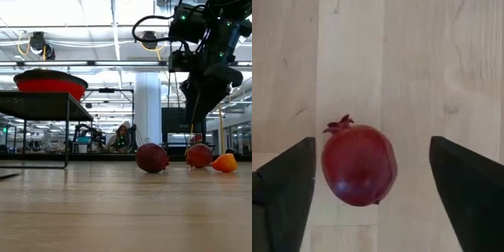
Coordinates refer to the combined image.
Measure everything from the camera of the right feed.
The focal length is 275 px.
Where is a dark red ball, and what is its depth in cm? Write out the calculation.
Pixel: (359, 164)
Edges: (324, 146), (394, 183)
Size in pixels = sqrt((394 - 324)^2 + (183 - 146)^2) = 79 px
Physical size: about 4.7 cm
Depth = focal length * physical size / size in pixels = 275 * 4.7 / 79 = 16.4 cm
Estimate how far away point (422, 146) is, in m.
0.201
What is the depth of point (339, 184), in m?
0.156
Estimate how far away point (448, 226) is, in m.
0.201
